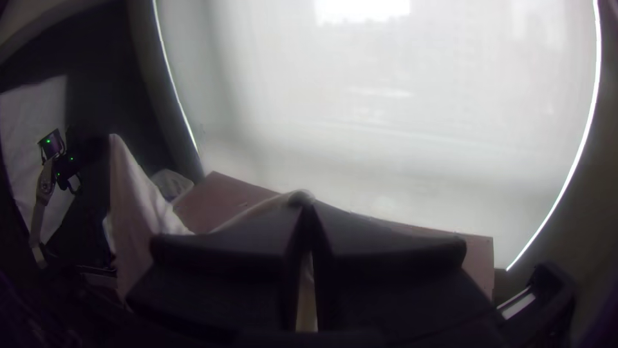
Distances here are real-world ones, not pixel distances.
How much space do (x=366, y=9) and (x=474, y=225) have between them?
2.659 feet

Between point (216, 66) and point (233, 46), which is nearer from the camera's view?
point (233, 46)

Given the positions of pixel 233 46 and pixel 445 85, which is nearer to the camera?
pixel 445 85

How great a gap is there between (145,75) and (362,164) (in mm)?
1694

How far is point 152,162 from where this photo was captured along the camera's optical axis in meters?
1.571

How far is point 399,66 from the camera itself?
0.528m

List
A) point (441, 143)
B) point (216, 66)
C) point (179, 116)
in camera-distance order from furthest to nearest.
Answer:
1. point (179, 116)
2. point (216, 66)
3. point (441, 143)

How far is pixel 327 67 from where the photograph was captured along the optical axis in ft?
2.080

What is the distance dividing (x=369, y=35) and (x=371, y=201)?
586mm

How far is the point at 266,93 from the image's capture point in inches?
31.37

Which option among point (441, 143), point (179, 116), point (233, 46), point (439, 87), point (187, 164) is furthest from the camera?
point (187, 164)

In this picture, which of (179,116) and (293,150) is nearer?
(293,150)

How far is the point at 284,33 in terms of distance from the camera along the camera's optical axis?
635 millimetres

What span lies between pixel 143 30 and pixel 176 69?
0.549 meters

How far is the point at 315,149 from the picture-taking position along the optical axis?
0.816 meters

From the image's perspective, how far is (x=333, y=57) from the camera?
23.92 inches

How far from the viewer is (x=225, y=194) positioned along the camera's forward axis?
86.9 cm

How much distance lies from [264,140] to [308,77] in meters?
0.366

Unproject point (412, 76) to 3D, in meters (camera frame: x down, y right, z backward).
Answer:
(-0.190, 0.274, -0.524)

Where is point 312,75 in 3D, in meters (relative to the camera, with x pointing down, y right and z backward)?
(-0.226, 0.009, -0.670)

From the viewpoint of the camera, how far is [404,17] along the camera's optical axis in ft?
1.482

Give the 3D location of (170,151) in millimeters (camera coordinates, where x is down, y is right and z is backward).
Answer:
(35, -1219, -1674)

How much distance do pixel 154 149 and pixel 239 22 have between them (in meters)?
1.481
